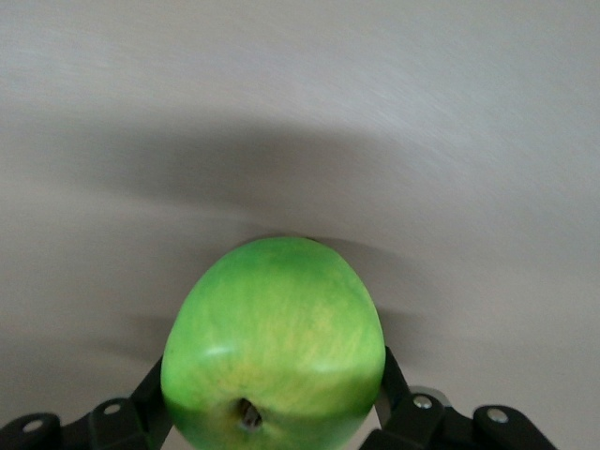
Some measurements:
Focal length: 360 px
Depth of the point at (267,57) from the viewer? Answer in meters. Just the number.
0.145
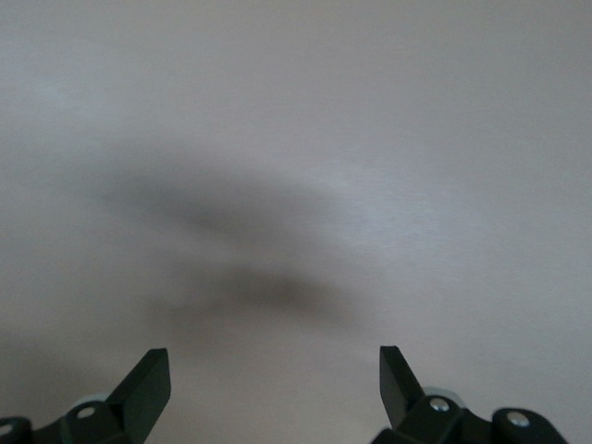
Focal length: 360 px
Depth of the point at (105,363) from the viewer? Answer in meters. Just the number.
0.253
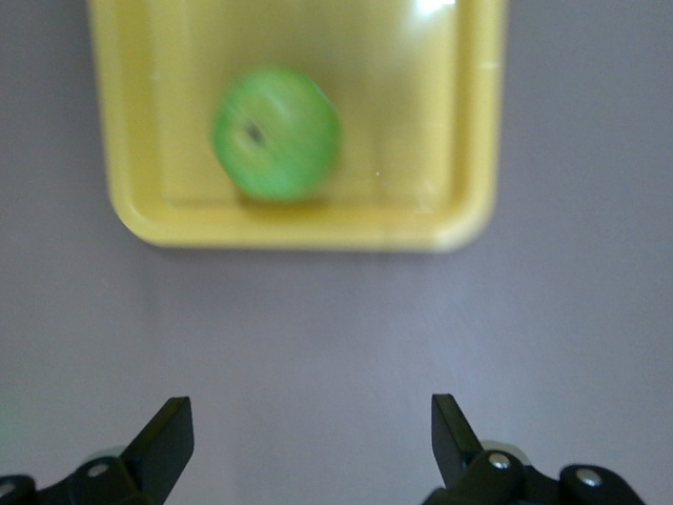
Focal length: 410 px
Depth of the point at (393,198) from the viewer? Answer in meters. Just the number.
0.290
